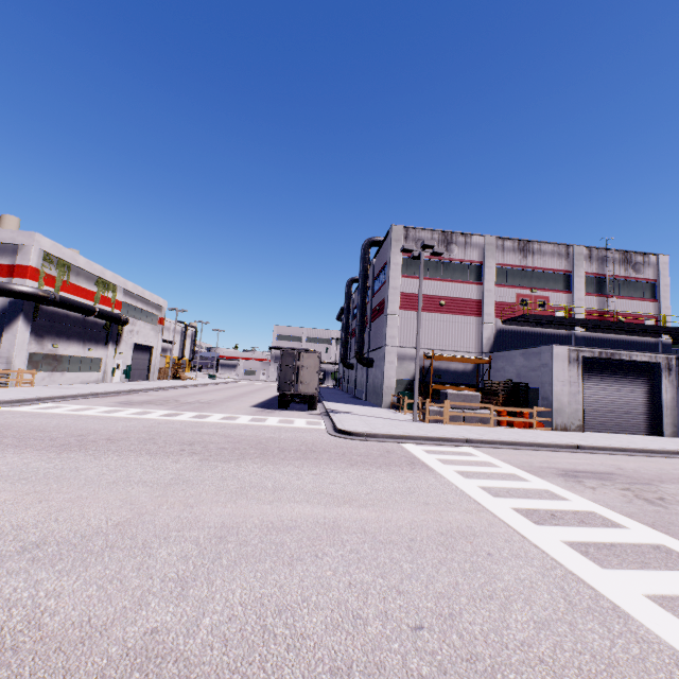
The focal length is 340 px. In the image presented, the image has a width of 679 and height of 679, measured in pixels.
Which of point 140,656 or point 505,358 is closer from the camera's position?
point 140,656

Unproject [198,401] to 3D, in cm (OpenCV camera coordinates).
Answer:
(-1003, 443, 2423)

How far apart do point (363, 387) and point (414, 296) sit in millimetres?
13103

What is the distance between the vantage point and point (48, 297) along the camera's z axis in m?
24.6

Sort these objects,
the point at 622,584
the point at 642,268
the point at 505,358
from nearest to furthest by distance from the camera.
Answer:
the point at 622,584, the point at 505,358, the point at 642,268

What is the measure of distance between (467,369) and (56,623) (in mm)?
27639

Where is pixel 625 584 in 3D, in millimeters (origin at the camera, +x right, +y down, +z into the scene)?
(3754, 3210, 4457)

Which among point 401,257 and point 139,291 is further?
point 139,291

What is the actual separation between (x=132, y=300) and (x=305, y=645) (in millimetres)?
42736

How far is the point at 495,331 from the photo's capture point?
28094 millimetres

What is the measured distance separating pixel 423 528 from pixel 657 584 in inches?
120

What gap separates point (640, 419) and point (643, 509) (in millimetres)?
16992

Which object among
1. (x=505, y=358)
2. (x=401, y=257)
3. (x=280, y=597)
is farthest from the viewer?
(x=401, y=257)

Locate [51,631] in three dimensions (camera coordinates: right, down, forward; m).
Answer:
(-2.57, 2.60, 3.02)

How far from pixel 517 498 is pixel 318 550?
5.23 m

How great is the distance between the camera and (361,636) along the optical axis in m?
3.23

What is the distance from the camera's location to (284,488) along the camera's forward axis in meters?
7.21

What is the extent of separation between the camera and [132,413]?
16391 mm

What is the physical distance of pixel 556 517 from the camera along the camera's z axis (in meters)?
6.67

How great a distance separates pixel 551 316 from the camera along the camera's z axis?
25.2m

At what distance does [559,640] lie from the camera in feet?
11.0

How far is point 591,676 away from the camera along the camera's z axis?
116 inches

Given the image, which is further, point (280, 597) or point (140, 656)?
point (280, 597)
